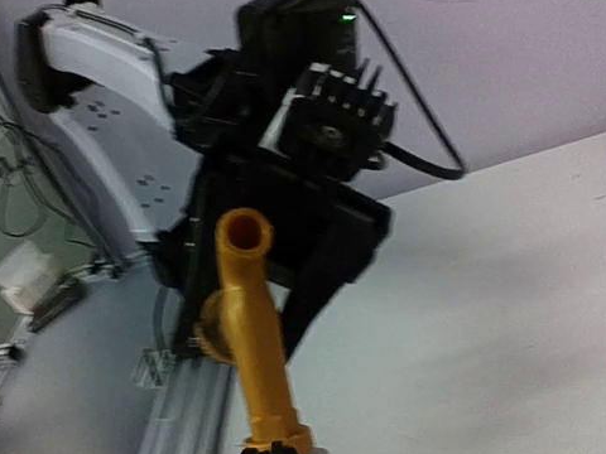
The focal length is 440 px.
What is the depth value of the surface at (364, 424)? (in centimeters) Approximately 38.5cm.
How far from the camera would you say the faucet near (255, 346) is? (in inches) Approximately 6.2in.
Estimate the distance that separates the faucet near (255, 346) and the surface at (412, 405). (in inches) Approximately 11.2in.
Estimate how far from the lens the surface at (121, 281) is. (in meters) Approximately 0.783m.
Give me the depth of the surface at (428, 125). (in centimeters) Approximately 64.2cm.
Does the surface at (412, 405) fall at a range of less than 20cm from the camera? No.
